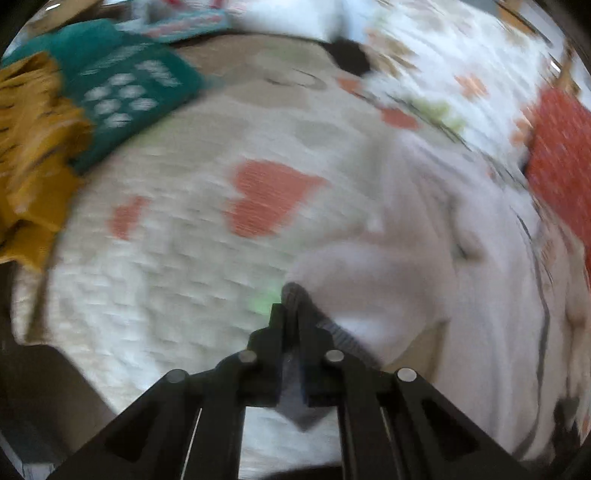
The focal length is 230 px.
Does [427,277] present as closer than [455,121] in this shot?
Yes

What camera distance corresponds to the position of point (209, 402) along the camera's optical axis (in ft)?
0.173

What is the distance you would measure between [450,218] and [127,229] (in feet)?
1.081

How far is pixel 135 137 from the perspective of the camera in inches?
9.38

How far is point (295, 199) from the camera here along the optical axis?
0.688 feet

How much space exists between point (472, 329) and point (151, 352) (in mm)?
265

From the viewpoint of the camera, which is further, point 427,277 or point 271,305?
point 427,277

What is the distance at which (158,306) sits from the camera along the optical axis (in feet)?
0.447

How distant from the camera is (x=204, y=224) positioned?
7.05 inches

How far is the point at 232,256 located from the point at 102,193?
0.172 meters

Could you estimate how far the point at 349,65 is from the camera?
46.4cm

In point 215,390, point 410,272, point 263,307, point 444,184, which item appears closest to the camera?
point 215,390

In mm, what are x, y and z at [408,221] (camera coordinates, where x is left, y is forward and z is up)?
(-111, 210, 19)

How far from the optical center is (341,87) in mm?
432

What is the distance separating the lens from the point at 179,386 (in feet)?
0.189

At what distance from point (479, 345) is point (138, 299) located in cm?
29.2

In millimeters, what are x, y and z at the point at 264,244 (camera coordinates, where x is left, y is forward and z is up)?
(24, 176, -3)

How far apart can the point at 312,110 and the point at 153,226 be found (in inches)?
11.60

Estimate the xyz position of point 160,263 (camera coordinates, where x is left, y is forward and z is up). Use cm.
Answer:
(10.1, 15.3, -1.7)

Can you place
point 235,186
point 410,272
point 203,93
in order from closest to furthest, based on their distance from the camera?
point 410,272
point 235,186
point 203,93

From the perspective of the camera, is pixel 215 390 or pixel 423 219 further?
pixel 423 219

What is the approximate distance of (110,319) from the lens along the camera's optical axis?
4.88 inches

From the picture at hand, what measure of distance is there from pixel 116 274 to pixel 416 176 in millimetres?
324
